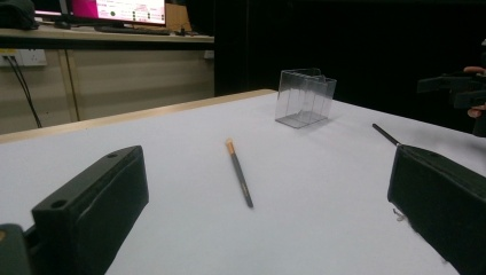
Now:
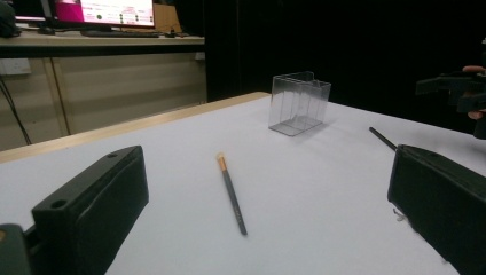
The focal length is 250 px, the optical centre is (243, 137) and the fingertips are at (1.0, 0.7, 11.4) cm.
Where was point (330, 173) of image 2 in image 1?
[333, 162]
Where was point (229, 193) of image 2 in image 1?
[237, 172]
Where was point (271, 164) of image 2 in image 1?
[276, 151]
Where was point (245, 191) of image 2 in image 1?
[252, 173]
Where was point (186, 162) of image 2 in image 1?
[195, 146]
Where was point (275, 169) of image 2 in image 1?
[280, 155]
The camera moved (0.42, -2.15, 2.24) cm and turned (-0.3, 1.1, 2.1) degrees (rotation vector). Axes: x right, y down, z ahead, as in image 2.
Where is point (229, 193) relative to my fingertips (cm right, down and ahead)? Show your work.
Match in image 1: (237, 172)
Lens distortion: small
Without the rotation = (237, 172) rotated by (0.3, -1.1, -2.1) degrees = (233, 171)
Shift in y = 171 - 193 = -22 px
Pixels from centre = 171 - 137 = 34 px
Depth = (focal length * move down - pixels from centre * move ahead) / shift = (250 * (-2.15) - 34 * 2.24) / (-22) = (-537.5 - 76.16) / (-22) = -613.66 / (-22) = 27.9 cm
Right of the camera = (x - centre x) * depth / focal length = (229 - 243) * 27.9 / 250 = -1.6 cm
Down from the camera = (y - centre y) * depth / focal length = (193 - 137) * 27.9 / 250 = 6.2 cm
Offset = (right, down, depth) - fingertips = (-1.6, 6.2, 27.9) - (1.0, 0.7, 11.4) = (-2.6, 5.5, 16.5) cm
Between the fingers? no
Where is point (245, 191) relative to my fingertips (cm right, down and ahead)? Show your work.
Match in image 1: (252, 173)
Lens distortion: small
Without the rotation = (252, 173) rotated by (0.3, -1.1, -2.1) degrees = (248, 171)
Shift in y = 171 - 191 = -20 px
Pixels from centre = 171 - 137 = 34 px
Depth = (focal length * move down - pixels from centre * move ahead) / shift = (250 * (-2.15) - 34 * 2.24) / (-20) = (-537.5 - 76.16) / (-20) = -613.66 / (-20) = 30.7 cm
Right of the camera = (x - centre x) * depth / focal length = (245 - 243) * 30.7 / 250 = 0.2 cm
Down from the camera = (y - centre y) * depth / focal length = (191 - 137) * 30.7 / 250 = 6.6 cm
Offset = (right, down, depth) - fingertips = (0.2, 6.6, 30.7) - (1.0, 0.7, 11.4) = (-0.8, 5.9, 19.3) cm
Between the fingers? no
